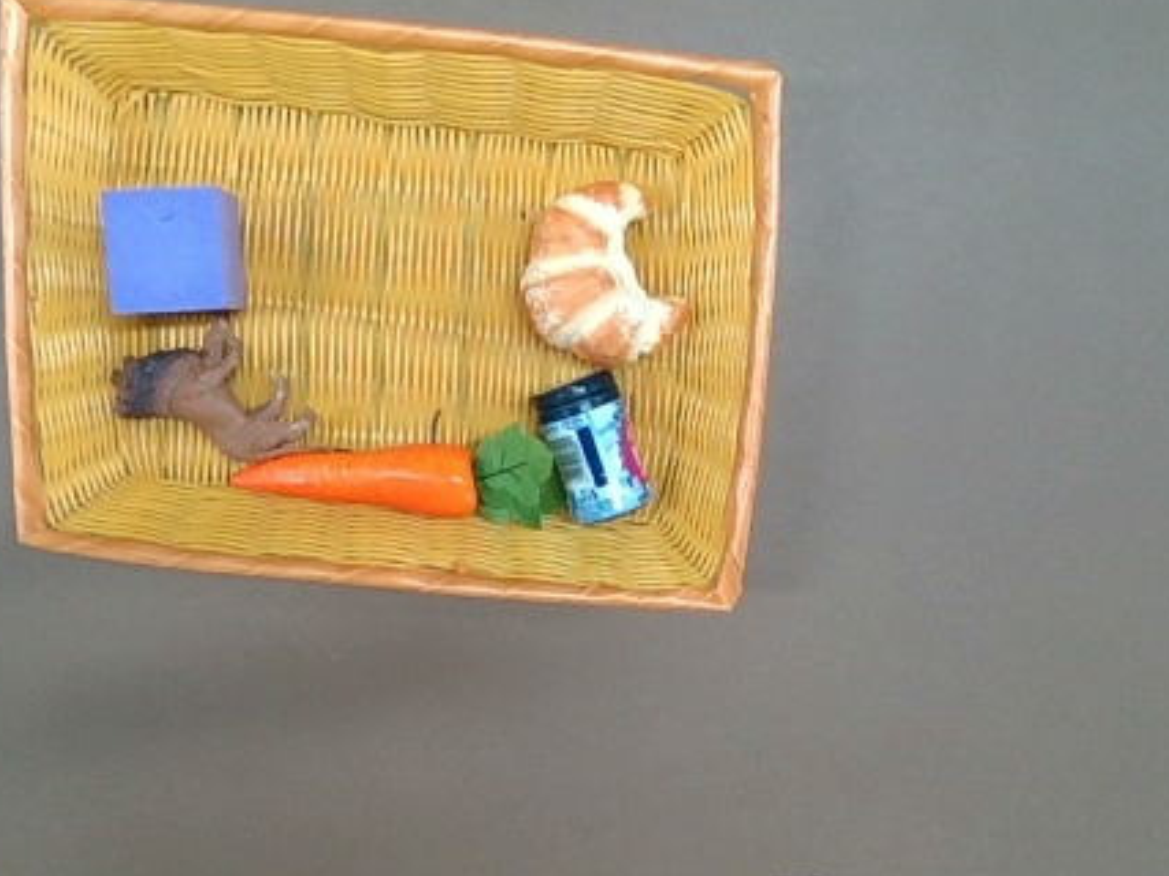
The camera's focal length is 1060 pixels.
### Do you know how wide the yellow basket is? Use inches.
15.5 inches

